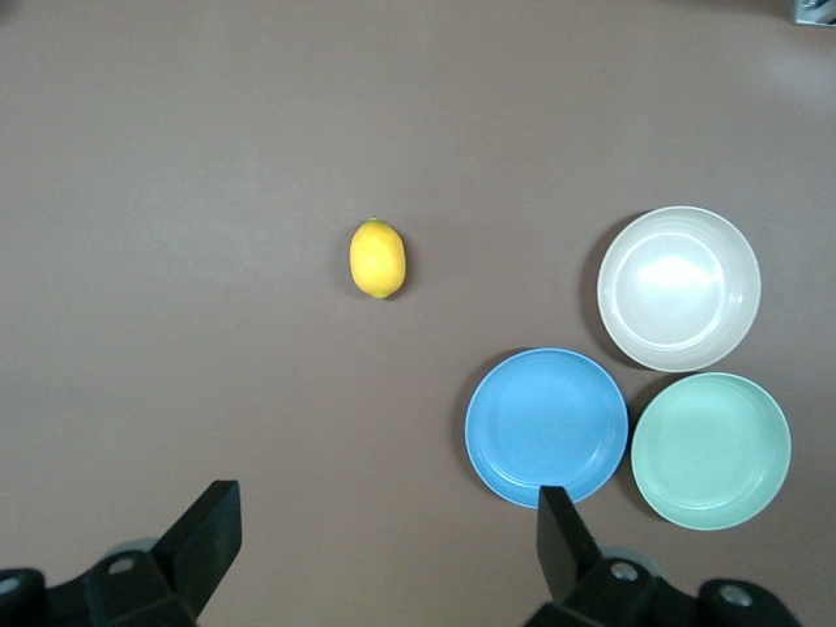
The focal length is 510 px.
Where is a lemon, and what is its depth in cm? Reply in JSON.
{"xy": [379, 257], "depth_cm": 54.4}
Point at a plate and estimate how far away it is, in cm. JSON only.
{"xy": [546, 412], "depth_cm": 62.4}
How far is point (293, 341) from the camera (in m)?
0.620
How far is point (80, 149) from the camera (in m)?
0.600
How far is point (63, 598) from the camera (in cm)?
10.3
